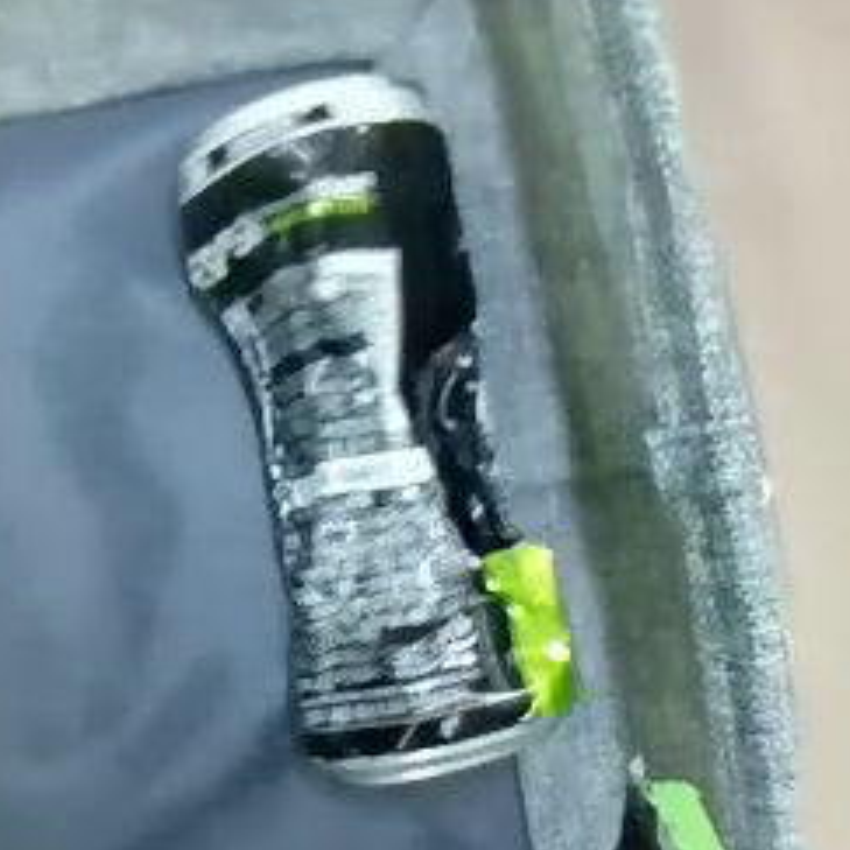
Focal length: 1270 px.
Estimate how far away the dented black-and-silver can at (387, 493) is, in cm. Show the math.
Real size ≈ 12.9 cm
Edge pixels: (293, 90), (453, 771)
Apparent size = √((453 - 293)² + (771 - 90)²) = 700 px
Distance from the camera = focal length · real size / apparent size = 1270 · 12.9 / 700 = 23.4 cm
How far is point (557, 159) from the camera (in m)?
0.244
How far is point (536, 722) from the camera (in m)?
0.232
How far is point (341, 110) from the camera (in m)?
0.224
